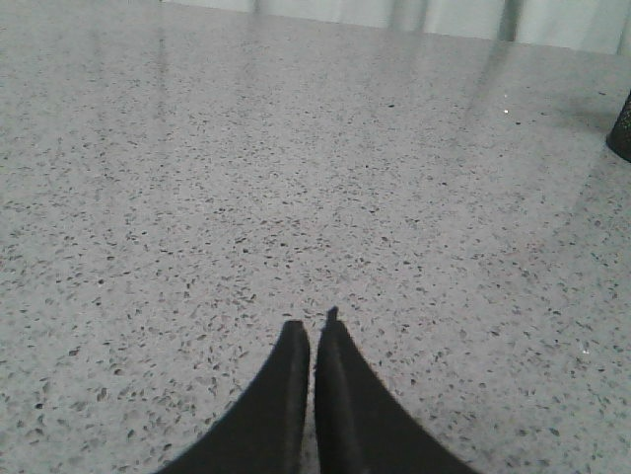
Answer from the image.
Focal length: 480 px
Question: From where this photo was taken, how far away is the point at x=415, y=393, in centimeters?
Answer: 16.5 cm or so.

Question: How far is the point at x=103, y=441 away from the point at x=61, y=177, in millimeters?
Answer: It's about 150 mm.

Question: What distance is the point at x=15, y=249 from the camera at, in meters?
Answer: Estimated at 0.199 m.

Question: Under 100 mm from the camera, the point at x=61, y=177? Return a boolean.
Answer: false

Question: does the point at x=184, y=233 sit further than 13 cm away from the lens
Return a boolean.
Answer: true

